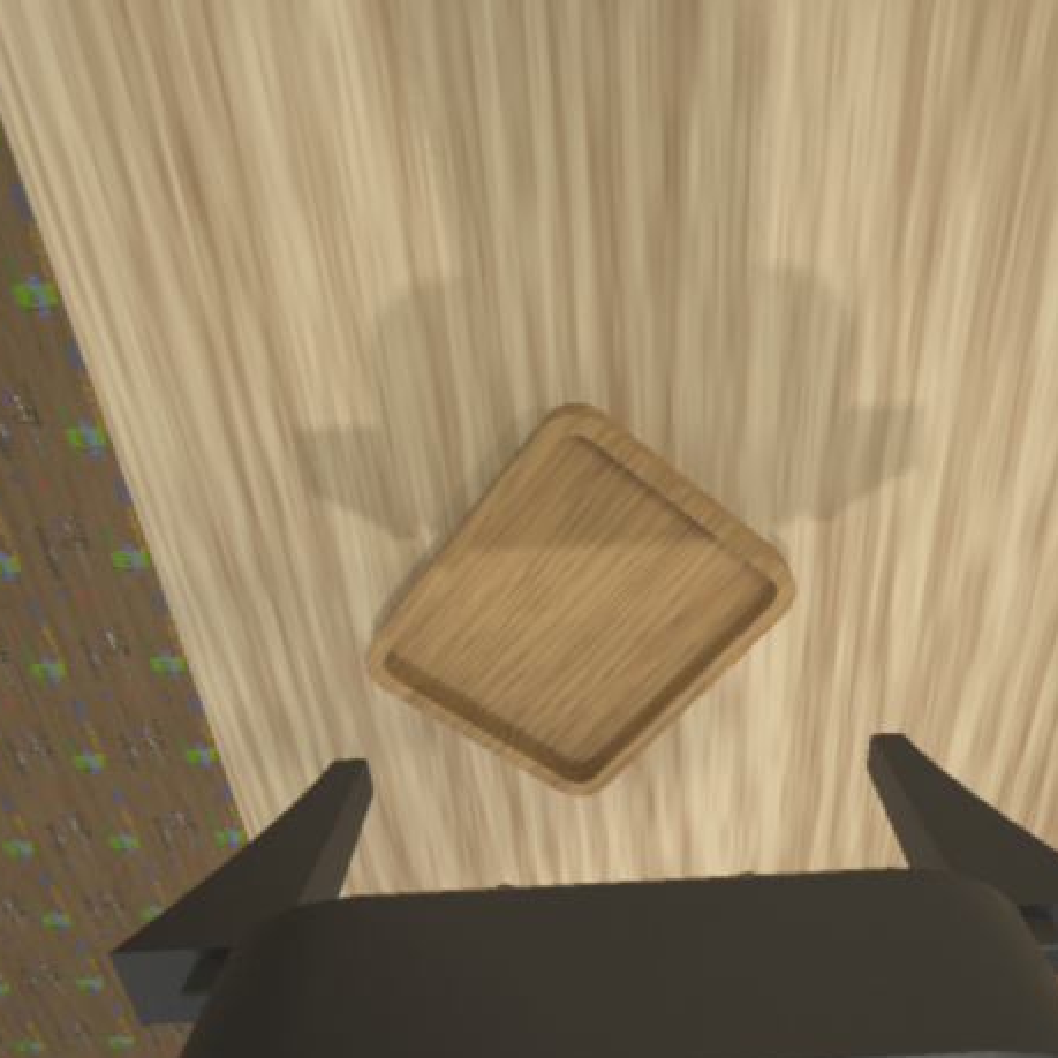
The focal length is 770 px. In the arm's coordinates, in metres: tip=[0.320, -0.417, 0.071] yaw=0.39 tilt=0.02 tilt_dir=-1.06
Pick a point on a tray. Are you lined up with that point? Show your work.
Tray: pixel (579, 605)
Spot straight below the gripper: (613, 600)
Gap right in the picture ~ -0.010 m
Gap up in the picture ~ -0.001 m
Picture right, in the arm's axes = (cos(yaw), sin(yaw)) = (cos(0.39), sin(0.39)) = (0.925, 0.380)
Picture up, in the arm's axes = (-sin(yaw), cos(yaw)) = (-0.380, 0.925)
Move = gap right * picture right + gap up * picture up = -0.010 * (0.925, 0.380) + (-0.001) * (-0.380, 0.925) = (-0.009, -0.005) m
New position = tip + move = (0.320, -0.417) + (-0.009, -0.005) = (0.311, -0.422) m
Distance to move = sqrt((-0.009)**2 + (-0.005)**2) = 0.010 m
Lined up (within 0.02 m)? 0.010 < 0.02, so yes
